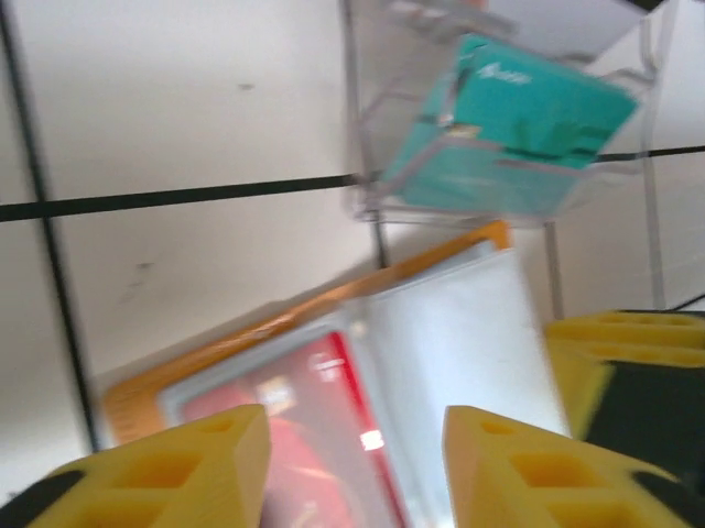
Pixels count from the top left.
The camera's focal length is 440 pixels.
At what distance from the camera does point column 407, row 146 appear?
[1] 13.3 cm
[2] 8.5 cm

[1] 13.3 cm

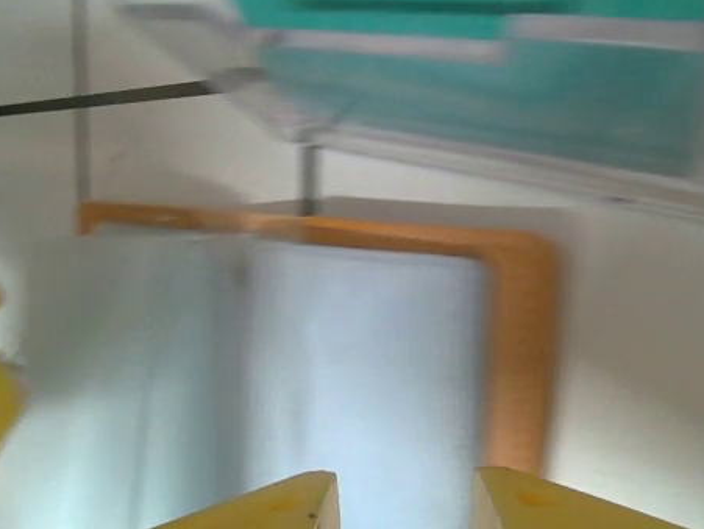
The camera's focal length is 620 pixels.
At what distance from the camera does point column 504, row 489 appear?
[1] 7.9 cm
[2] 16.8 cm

[1] 7.9 cm

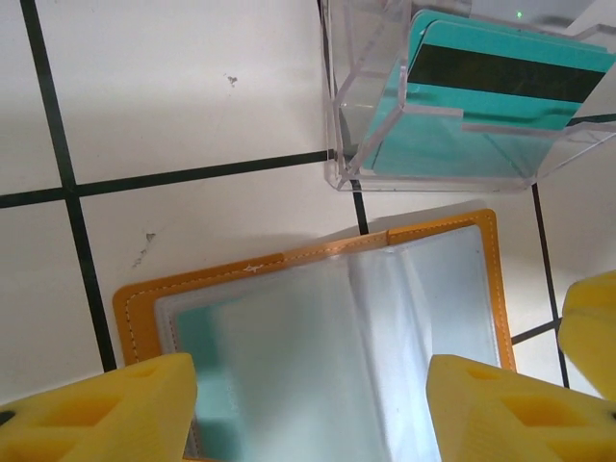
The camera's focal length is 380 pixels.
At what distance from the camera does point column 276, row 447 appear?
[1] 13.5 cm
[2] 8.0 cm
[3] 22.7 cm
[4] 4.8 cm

[1] 13.5 cm

